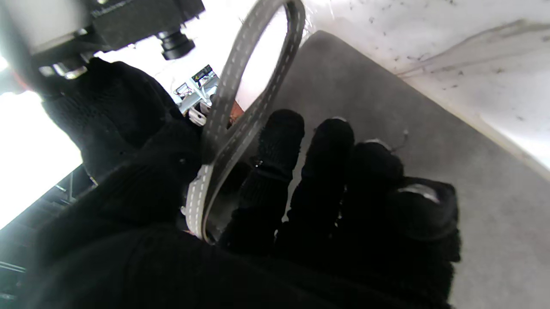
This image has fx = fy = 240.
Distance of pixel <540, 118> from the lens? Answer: The depth is 12.2 centimetres.
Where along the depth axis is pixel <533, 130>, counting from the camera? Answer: I'd say 13.0 centimetres.
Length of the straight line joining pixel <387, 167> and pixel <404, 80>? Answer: approx 12.4 centimetres
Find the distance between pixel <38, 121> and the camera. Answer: The depth is 86.4 centimetres.
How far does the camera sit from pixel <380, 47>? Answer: The depth is 17.2 centimetres.
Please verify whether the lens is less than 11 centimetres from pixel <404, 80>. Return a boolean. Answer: False
